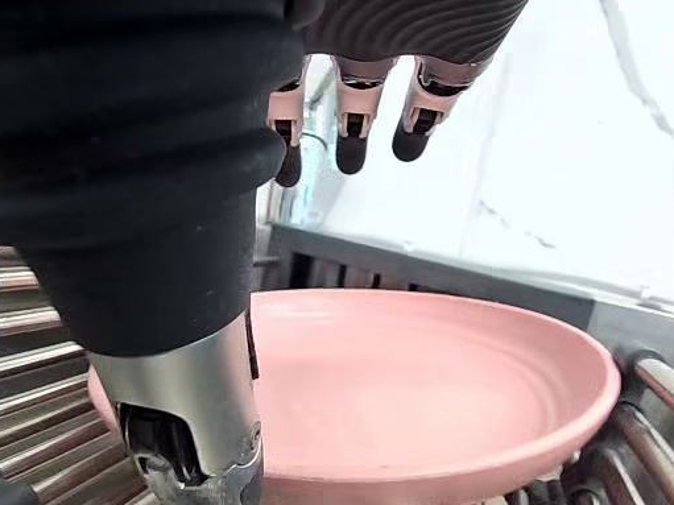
### how far away is point [397, 303] from the camera in this shot
Measure in centimeters. Number only.
27.5

### Please estimate how far point [132, 191] lies from point [501, 34]. Measure in centimeters. Number only.
8.4

### need distance point [136, 71] to point [297, 495]
Measure in centimeters. Number only.
9.4

### So how far away from us is point [379, 319] in this picture? Measure in centimeters. Number only.
26.9

### Tell me if point [136, 71] is beyond 2.8 centimeters from the camera.
yep

### Could you estimate how far point [501, 34] is from the camera? Measure in centimeters. Number only.
8.8

### If I'm looking through this camera, how far away is point [132, 191]? Measure in centimeters. Number only.
4.1

### From where this photo was taken, how far away is point [277, 474]? Measure in centimeters. Number only.
9.3

